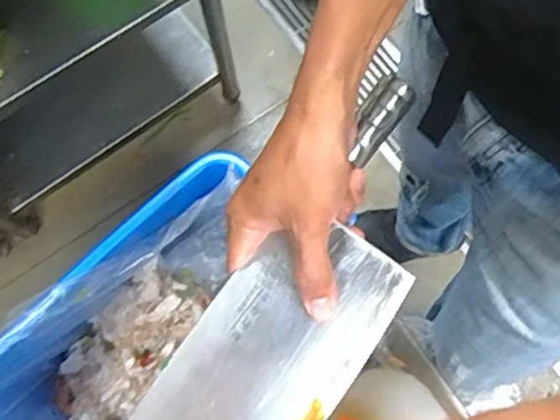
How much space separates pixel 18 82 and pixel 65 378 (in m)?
0.43

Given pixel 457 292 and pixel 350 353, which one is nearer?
pixel 350 353

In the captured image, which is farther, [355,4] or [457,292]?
[457,292]

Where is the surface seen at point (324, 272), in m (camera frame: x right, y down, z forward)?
(0.029, 0.039, 0.427)

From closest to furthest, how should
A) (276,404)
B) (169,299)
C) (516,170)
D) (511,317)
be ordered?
(276,404) → (516,170) → (511,317) → (169,299)

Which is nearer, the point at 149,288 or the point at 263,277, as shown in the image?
the point at 263,277

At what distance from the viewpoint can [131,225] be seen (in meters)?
0.85

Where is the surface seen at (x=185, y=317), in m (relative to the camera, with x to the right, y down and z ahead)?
(-0.131, 0.145, 0.929)

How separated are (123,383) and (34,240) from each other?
0.54m

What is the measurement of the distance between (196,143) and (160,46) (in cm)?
27.4

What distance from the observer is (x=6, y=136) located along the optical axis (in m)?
1.23

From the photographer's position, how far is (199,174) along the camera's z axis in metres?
0.87

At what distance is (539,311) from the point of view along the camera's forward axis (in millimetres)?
639

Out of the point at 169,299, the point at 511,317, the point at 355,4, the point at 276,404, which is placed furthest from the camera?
the point at 169,299

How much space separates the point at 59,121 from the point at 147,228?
0.52 metres

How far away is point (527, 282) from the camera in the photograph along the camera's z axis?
0.63m

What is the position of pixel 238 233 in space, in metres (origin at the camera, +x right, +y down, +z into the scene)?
(-0.028, 0.014, 0.439)

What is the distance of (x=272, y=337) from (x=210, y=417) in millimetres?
62

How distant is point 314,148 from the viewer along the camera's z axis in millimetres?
407

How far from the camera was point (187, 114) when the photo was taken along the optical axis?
1.45m

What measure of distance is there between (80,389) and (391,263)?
66.7 centimetres

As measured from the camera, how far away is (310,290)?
43.0 centimetres

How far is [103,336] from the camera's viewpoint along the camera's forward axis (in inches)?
37.66
